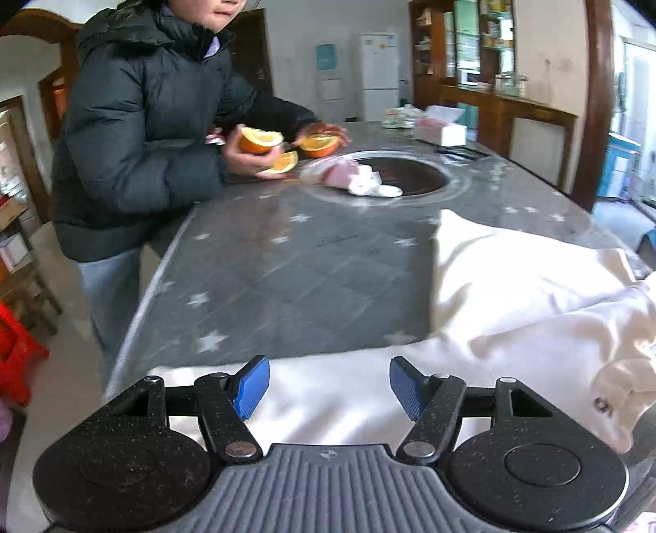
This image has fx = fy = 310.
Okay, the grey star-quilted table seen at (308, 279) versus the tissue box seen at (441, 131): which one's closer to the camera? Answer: the grey star-quilted table
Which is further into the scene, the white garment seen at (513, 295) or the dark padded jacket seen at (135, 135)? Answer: the dark padded jacket
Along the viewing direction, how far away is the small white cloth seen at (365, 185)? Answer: about 46.2 centimetres
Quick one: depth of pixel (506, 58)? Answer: about 198.6 centimetres
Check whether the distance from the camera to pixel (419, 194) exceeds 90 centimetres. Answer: no
